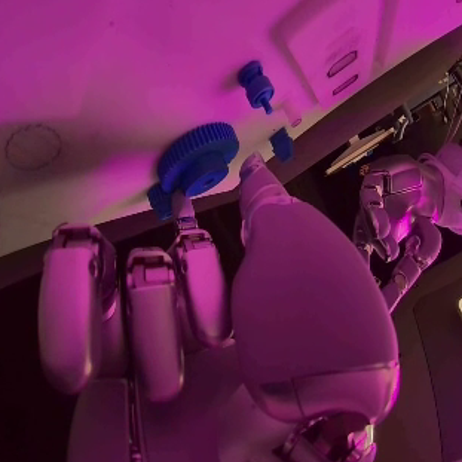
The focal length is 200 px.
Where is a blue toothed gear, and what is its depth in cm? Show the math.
Location: (198, 161)
Endpoints: (161, 185), (235, 136)
Apparent span = √((235 - 161)² + (185 - 136)²) = 89 px
Real span ≈ 5.3 cm
Depth = focal length × real span / apparent span = 200 × 5.3 / 89 = 11.9 cm
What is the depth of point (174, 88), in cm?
7.4
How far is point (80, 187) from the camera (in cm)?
8.9
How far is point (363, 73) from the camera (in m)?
0.123
